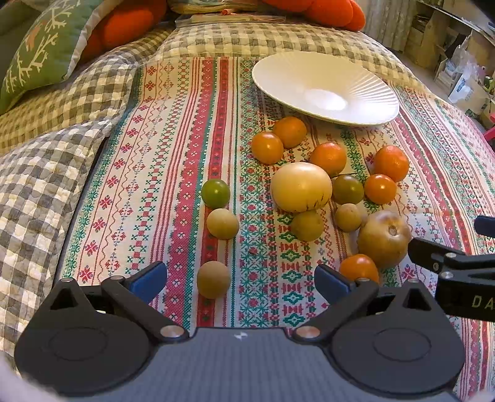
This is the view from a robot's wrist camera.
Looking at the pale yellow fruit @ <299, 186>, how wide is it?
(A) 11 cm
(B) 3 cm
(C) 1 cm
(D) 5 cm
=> D
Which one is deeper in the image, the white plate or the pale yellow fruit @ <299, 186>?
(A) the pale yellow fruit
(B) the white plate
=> B
